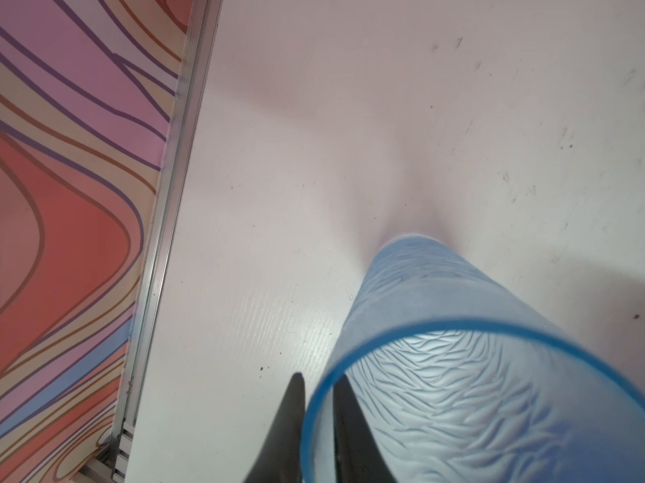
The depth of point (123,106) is 22.7 cm.
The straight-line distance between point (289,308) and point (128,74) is 22.6 cm.
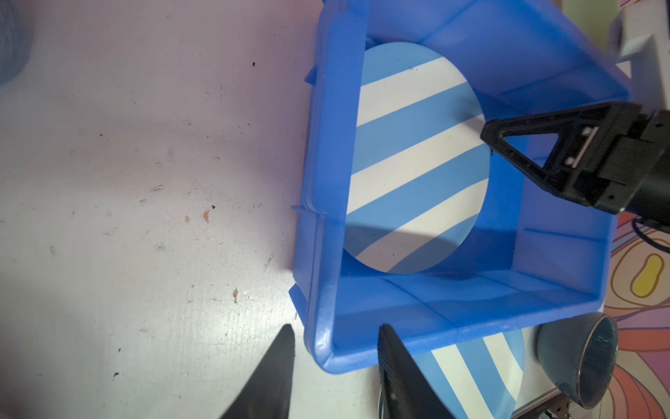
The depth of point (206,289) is 18.0 cm.
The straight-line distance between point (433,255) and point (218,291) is 20.5 cm.
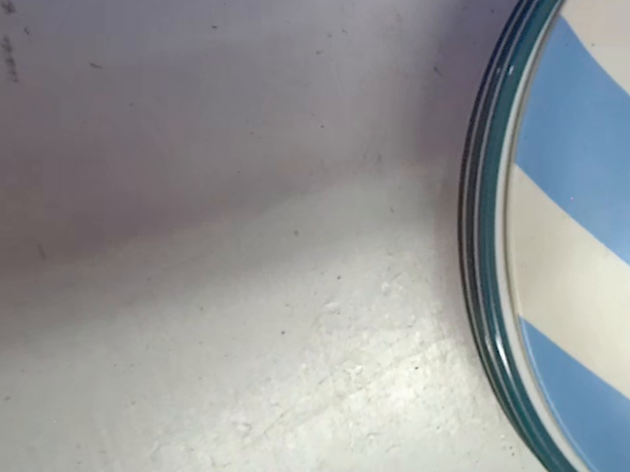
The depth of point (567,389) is 16.6 cm.
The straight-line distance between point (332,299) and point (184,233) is 4.1 cm.
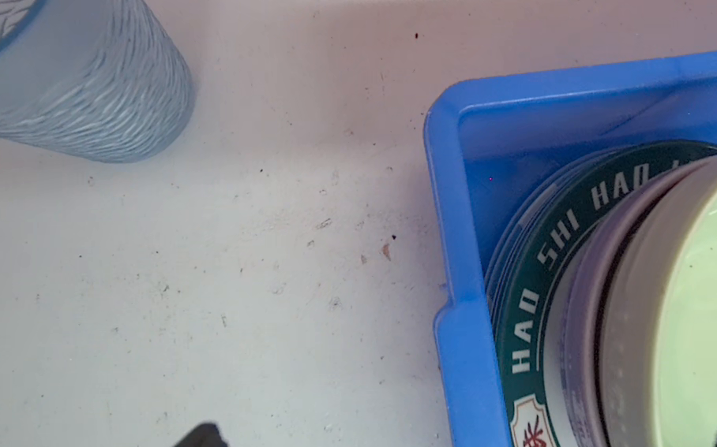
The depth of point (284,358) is 28.6 cm.
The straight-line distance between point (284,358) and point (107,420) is 8.0 cm.
